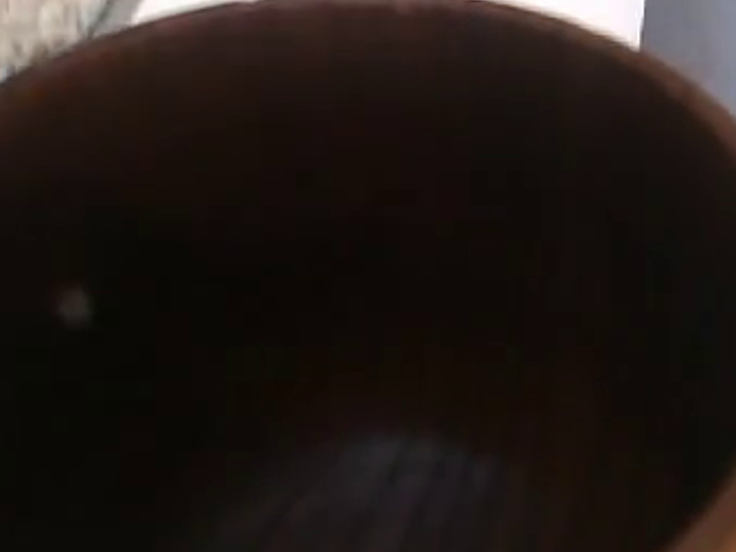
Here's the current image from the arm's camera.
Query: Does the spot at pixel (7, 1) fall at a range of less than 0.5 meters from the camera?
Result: yes
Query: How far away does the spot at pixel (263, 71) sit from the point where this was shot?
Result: That's 0.113 meters.
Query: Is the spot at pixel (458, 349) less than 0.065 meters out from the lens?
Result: no
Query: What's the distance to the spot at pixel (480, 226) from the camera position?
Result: About 0.123 meters from the camera.
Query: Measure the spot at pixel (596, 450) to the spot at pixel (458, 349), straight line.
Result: About 0.020 meters, straight-line.
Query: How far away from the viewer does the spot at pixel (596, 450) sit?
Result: I'd estimate 0.125 meters.
